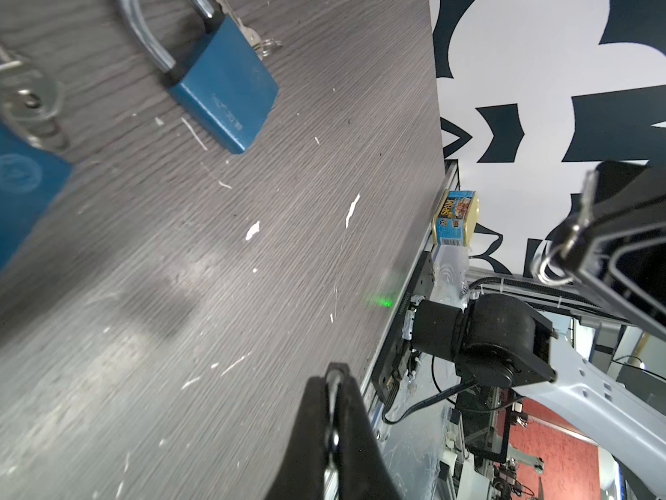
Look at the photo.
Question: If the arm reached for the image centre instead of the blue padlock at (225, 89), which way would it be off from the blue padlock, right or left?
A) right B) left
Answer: A

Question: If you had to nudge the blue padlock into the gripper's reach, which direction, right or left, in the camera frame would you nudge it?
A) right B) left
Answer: A

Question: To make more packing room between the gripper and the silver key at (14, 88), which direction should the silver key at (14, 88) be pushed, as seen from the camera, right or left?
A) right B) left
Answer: B

